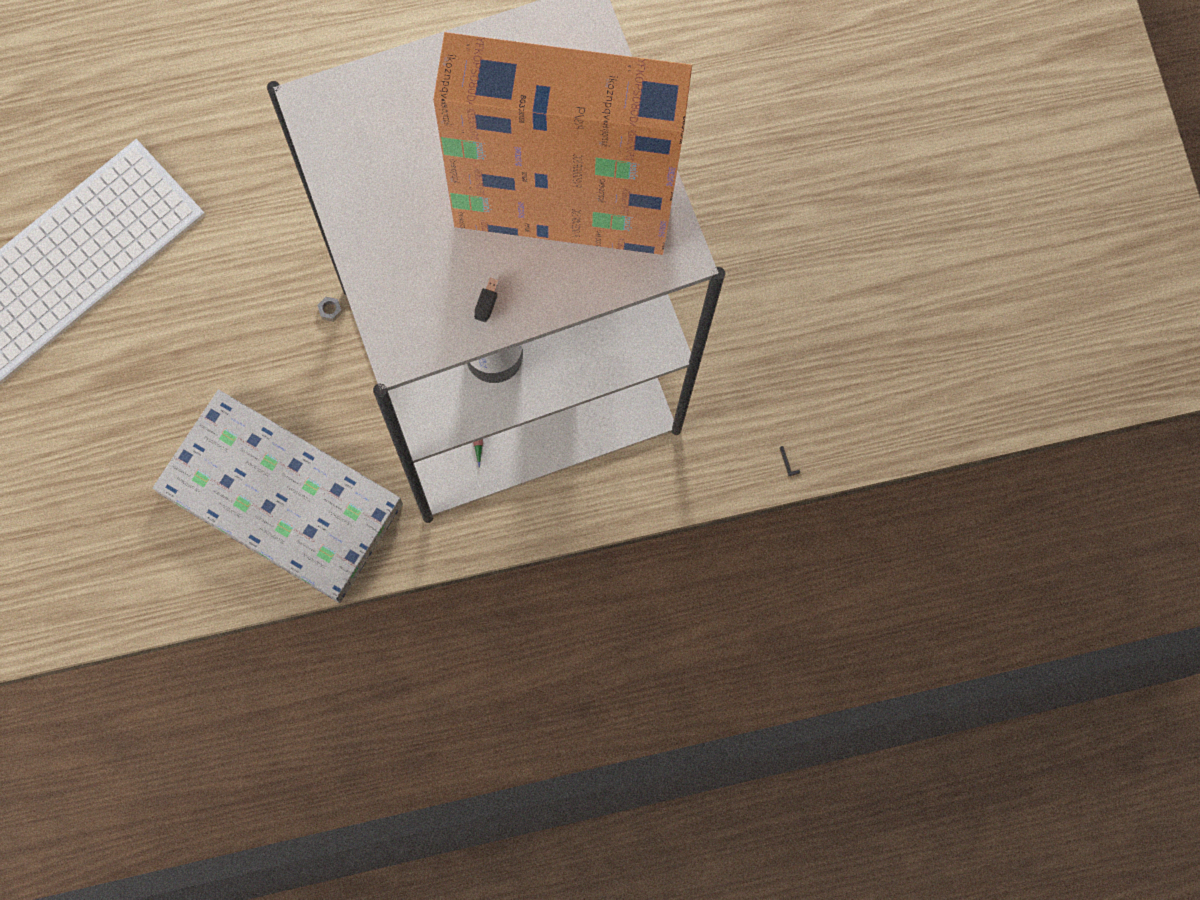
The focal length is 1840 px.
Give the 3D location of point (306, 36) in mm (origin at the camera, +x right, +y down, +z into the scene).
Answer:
(-370, -521, 2320)

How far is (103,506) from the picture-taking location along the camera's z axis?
2182 mm

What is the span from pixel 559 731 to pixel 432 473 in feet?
2.24

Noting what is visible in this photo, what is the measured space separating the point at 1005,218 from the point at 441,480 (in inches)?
30.33

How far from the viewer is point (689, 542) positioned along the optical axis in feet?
9.18

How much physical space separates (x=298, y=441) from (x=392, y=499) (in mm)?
131

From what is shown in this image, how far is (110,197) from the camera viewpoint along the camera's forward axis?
2250mm

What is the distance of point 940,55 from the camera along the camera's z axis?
2.33 meters

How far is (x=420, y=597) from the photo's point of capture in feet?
9.09

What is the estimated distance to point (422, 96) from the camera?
5.451ft

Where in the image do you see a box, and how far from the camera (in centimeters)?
[560,141], 140.8 centimeters

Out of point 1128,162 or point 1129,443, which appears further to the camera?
point 1129,443

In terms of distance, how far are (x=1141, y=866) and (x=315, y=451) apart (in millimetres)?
1395

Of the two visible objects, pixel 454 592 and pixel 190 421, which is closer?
pixel 190 421

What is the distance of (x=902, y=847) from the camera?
8.875 ft

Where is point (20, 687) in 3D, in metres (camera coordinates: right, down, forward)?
(-0.859, 0.352, 2.729)

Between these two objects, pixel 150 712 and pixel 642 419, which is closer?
pixel 642 419

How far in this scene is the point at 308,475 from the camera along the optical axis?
2154 mm
